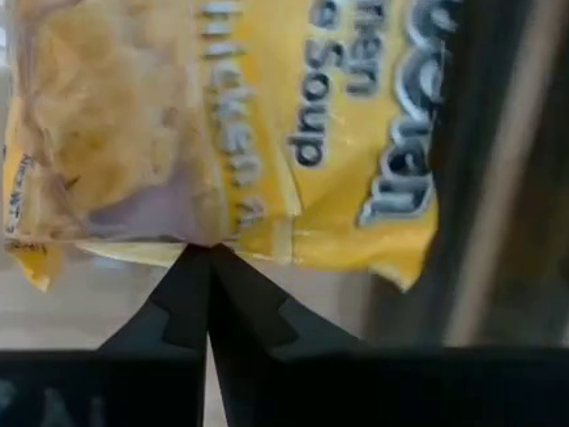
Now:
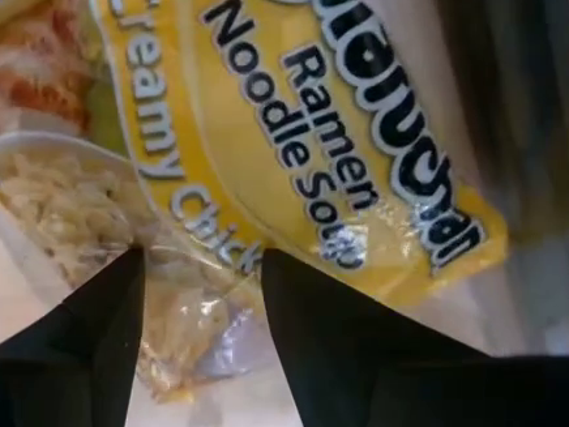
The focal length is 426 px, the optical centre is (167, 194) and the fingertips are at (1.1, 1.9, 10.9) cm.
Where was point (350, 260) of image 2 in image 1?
[310, 155]
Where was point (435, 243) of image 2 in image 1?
[390, 169]
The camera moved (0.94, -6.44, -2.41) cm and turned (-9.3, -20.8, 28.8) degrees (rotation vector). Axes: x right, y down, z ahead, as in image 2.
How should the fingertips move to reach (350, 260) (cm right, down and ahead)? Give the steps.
Same point in image 1: (310, 155)
Lens distortion: small
Without the rotation = (310, 155) rotated by (9.3, 20.8, -28.8) degrees = (451, -57)
Shift in y = -57 - 260 = -317 px
Pixels from centre = -57 - 194 = -251 px
Depth = (focal length × move down - pixels from centre × move ahead) / shift = (426 × (-6.44) - (-251) × (-2.41)) / (-317) = (-2743.44 - 604.91) / (-317) = -3348.35 / (-317) = 10.6 cm
Right of the camera = (x - centre x) × depth / focal length = (350 - 167) × 10.6 / 426 = 4.6 cm
Down from the camera = (y - centre y) × depth / focal length = (260 - 194) × 10.6 / 426 = 1.6 cm
From the fingertips = (right, down, depth) - fingertips = (4.6, 1.6, 10.6) - (1.1, 1.9, 10.9) = (3.5, -0.3, -0.3) cm
Would the fingertips close on that exact spot? maybe
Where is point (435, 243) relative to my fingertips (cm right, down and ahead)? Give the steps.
Same point in image 1: (390, 169)
Lens distortion: small
Without the rotation = (390, 169) rotated by (9.3, 20.8, -28.8) degrees = (578, -113)
Shift in y = -113 - 243 = -356 px
Pixels from centre = -113 - 194 = -307 px
Depth = (focal length × move down - pixels from centre × move ahead) / shift = (426 × (-6.44) - (-307) × (-2.41)) / (-356) = (-2743.44 - 739.87) / (-356) = -3483.31 / (-356) = 9.8 cm
Right of the camera = (x - centre x) × depth / focal length = (435 - 167) × 9.8 / 426 = 6.2 cm
Down from the camera = (y - centre y) × depth / focal length = (243 - 194) × 9.8 / 426 = 1.1 cm
From the fingertips = (right, down, depth) - fingertips = (6.2, 1.1, 9.8) - (1.1, 1.9, 10.9) = (5.1, -0.8, -1.1) cm
Would the fingertips close on that exact spot? no
